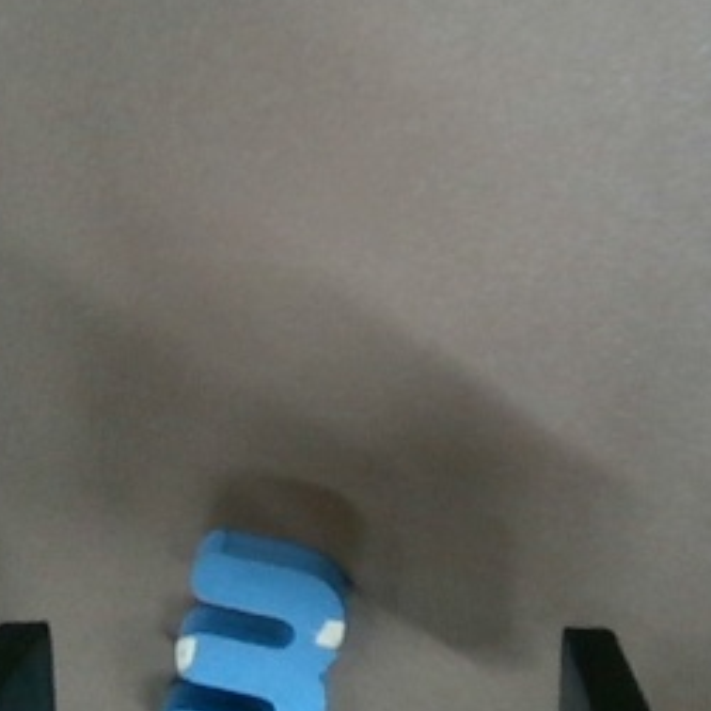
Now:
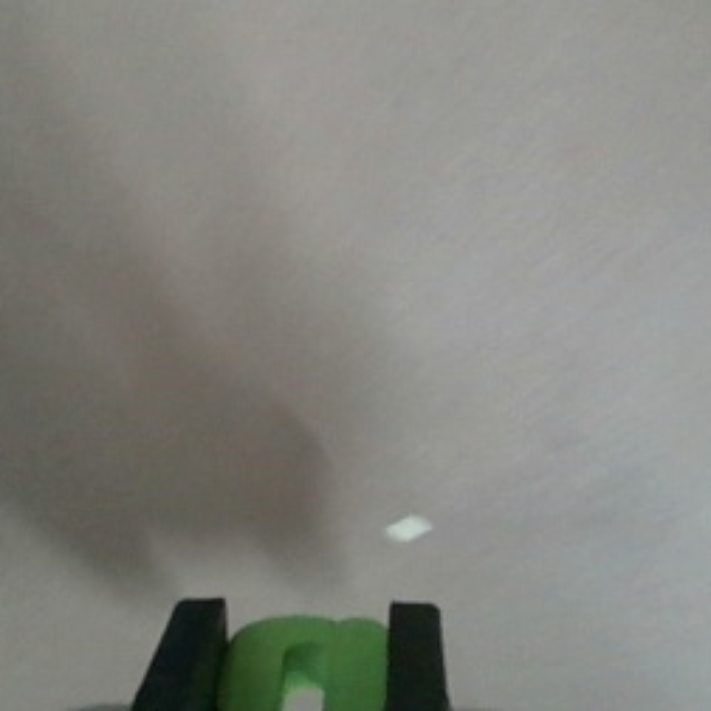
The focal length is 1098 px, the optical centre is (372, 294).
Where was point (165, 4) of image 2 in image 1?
[377, 183]
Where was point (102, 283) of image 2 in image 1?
[411, 463]
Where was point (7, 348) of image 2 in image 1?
[344, 551]
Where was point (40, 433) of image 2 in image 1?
[402, 617]
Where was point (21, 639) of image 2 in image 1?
out of view
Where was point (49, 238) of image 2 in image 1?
[347, 439]
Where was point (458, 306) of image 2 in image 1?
out of view
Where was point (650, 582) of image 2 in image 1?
out of view
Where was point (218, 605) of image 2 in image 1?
on the gripper
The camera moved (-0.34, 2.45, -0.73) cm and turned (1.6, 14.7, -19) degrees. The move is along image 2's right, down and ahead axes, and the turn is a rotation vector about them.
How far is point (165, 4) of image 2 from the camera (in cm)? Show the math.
Match in image 1: (377, 183)
Lens distortion: small
With the camera's turn undone = (377, 183) rotated by (-1.6, -14.7, 19) degrees = (127, 171)
Disparity in y = 171 − 4 = 167 px
Pixels from centre = 171 − 294 = -123 px
Depth = (focal length × move down − pixels from centre × move ahead) / disparity = (1098 × 2.45 − (-123) × (-0.73)) / 167 = (2690.1 − 89.79) / 167 = 2600.31 / 167 = 15.6 cm
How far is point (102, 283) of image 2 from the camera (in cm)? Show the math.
Match in image 1: (411, 463)
Lens distortion: small
With the camera's turn undone = (411, 463) rotated by (-1.6, -14.7, 19) degrees = (65, 456)
Disparity in y = 456 − 283 = 173 px
Pixels from centre = 456 − 294 = 162 px
Depth = (focal length × move down − pixels from centre × move ahead) / disparity = (1098 × 2.45 − 162 × (-0.73)) / 173 = (2690.1 − (-118.26)) / 173 = 2808.36 / 173 = 16.2 cm
